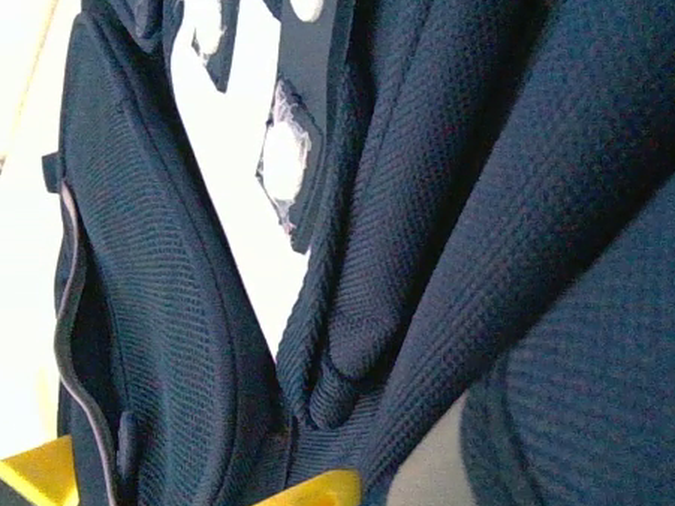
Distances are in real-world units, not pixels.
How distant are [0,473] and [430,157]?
22.9 cm

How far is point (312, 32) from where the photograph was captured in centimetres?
10.6

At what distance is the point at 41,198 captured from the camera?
0.60 metres

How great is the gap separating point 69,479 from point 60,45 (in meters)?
0.37

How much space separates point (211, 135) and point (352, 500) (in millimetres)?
102

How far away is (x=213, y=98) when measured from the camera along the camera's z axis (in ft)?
0.49

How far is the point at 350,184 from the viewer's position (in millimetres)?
101

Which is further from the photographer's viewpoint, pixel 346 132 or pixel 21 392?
pixel 21 392

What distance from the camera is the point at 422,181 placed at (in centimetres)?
8.8

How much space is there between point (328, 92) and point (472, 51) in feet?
0.10

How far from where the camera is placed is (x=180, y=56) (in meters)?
0.17

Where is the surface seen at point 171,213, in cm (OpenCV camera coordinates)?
(-4.4, -1.0, 16.2)

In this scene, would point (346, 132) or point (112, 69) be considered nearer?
point (346, 132)

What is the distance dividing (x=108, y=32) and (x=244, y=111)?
9.5 centimetres

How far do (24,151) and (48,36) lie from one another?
157 millimetres

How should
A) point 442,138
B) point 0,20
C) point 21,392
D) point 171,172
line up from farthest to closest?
point 21,392, point 0,20, point 171,172, point 442,138

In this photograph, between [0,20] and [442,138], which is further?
[0,20]

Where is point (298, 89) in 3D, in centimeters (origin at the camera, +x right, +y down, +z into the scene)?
(-0.7, -3.0, 11.3)

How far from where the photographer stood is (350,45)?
0.331ft

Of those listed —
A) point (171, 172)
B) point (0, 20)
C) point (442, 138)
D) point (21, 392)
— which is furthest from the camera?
point (21, 392)

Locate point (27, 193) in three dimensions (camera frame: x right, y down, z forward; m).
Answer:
(-0.325, -0.061, 0.641)

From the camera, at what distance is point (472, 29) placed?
7.8 centimetres

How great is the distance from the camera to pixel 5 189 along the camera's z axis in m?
0.73
